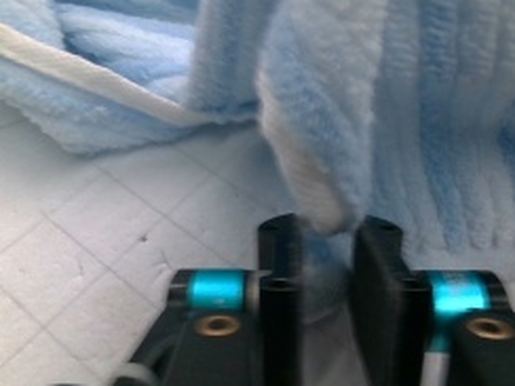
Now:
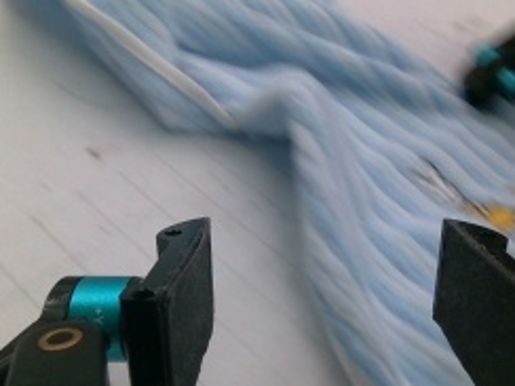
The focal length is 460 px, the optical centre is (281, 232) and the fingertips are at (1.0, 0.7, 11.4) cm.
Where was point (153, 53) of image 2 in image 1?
[4, 30]
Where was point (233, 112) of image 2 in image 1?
[175, 94]
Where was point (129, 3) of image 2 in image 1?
out of view
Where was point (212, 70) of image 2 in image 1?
[135, 33]
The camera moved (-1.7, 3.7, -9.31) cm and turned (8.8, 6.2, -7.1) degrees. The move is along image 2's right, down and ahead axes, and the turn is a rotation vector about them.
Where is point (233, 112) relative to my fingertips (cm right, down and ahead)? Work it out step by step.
Match in image 1: (175, 94)
Lens distortion: small
Corrected for the turn = (175, 94) rotated by (-8.8, -6.2, 7.1) degrees = (140, 150)
Parallax in x = 140 - 233 = -93 px
Pixels from centre = 140 - 281 = -141 px
Depth = (focal length * move right - pixels from centre * move ahead) / parallax = (460 * (-1.7) - (-141) * (-9.31)) / (-93) = (-782 - 1312.71) / (-93) = -2094.71 / (-93) = 22.5 cm
Right of the camera = (x - centre x) * depth / focal length = (233 - 281) * 22.5 / 460 = -2.3 cm
Down from the camera = (y - centre y) * depth / focal length = (112 - 232) * 22.5 / 460 = -5.9 cm
From the fingertips = (right, down, depth) - fingertips = (-2.3, -5.9, 22.5) - (1.0, 0.7, 11.4) = (-3.3, -6.6, 11.1) cm
Between the fingers? no
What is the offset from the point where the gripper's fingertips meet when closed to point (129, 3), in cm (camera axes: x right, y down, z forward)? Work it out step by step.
Match in image 1: out of view, so can't triangulate
Estimated depth ~ 22.5 cm
Right of the camera = (x - centre x) * depth / focal length = (129 - 281) * 22.5 / 460 = -7.4 cm
Down from the camera = (y - centre y) * depth / focal length = (3 - 232) * 22.5 / 460 = -11.2 cm
From the fingertips = (right, down, depth) - fingertips = (-7.4, -11.2, 22.5) - (1.0, 0.7, 11.4) = (-8.4, -11.9, 11.1) cm
Between the fingers? no
